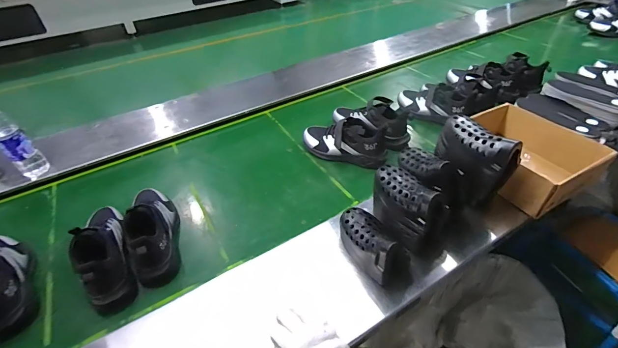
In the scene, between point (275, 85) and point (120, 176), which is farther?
point (275, 85)

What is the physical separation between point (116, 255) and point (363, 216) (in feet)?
1.551

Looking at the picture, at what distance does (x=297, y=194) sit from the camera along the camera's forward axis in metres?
0.829

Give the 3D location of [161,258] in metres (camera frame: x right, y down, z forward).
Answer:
(-0.290, 0.166, 0.623)

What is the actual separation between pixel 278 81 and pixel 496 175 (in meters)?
1.000

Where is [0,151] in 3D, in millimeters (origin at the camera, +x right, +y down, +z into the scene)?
(-775, -56, 793)

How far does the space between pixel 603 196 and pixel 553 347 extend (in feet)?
4.050

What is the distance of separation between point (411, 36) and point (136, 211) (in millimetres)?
1541

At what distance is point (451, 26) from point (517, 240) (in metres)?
1.267

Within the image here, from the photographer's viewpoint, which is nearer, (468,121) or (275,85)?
(468,121)

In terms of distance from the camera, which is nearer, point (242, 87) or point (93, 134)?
point (93, 134)

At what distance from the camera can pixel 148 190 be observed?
2.500 feet

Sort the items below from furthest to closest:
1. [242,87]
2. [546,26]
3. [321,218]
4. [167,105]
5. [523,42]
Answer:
[546,26] > [523,42] > [242,87] > [167,105] > [321,218]

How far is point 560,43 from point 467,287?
6.733 ft

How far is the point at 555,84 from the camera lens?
0.913 metres

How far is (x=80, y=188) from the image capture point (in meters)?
0.874

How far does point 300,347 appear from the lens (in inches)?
18.14

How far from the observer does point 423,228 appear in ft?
1.799

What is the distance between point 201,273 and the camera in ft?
2.124

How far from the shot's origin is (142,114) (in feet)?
3.525

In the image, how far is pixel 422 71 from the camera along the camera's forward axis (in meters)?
1.393

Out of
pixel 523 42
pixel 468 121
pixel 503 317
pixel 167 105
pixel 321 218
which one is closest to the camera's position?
pixel 468 121

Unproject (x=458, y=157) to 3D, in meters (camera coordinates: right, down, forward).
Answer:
(0.309, -0.035, 0.655)
